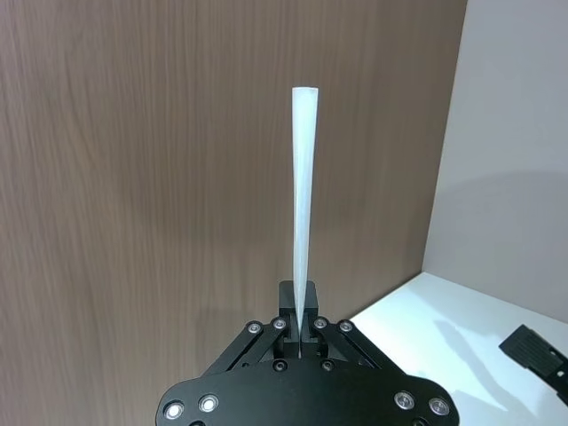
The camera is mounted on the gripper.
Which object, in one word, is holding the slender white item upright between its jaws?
Gripper
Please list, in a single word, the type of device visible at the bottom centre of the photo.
Gripper
Which is at less depth: the spot at pixel (61, 148) or the wood wall at pixel (159, 177)?
The spot at pixel (61, 148) is in front.
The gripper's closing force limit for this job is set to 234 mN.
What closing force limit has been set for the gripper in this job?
The closing force limit has been set to 234 mN.
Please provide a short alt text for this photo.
A black gripper holds a thin white strip upright in front of a wood-grain panel.
